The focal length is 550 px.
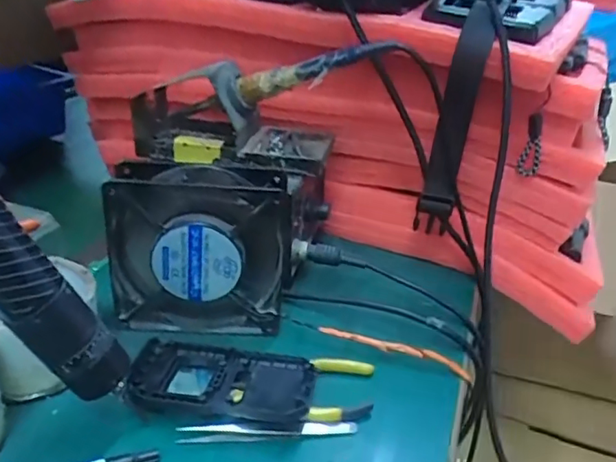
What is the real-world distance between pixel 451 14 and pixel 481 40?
0.031 m

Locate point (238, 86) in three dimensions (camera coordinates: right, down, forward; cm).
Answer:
(-5.5, -11.4, 43.8)

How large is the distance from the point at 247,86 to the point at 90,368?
0.814 ft

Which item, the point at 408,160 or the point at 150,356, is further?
the point at 408,160

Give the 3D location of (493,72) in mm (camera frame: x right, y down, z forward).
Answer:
(137, -117, 408)

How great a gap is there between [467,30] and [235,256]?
24.8 centimetres

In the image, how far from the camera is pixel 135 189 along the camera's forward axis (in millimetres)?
355

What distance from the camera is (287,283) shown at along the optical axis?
18.03 inches

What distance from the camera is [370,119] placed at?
49.3cm

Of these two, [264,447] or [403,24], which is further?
[403,24]

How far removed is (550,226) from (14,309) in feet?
1.361

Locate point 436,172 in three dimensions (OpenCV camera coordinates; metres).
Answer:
(0.108, -0.049, 0.464)

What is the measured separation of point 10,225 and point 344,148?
32.6 centimetres

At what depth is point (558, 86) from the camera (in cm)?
41.9

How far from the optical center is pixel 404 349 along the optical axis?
15.58 inches

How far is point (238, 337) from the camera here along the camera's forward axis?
0.412m

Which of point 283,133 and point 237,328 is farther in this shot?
point 283,133

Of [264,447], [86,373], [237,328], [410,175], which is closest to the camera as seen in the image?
[86,373]

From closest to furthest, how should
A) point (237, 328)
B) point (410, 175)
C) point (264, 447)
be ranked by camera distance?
point (264, 447)
point (237, 328)
point (410, 175)

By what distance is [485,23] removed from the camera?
1.366 feet

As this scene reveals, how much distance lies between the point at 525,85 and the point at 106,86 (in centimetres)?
42.1

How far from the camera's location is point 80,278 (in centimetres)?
37.4

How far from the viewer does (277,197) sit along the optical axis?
1.185 feet
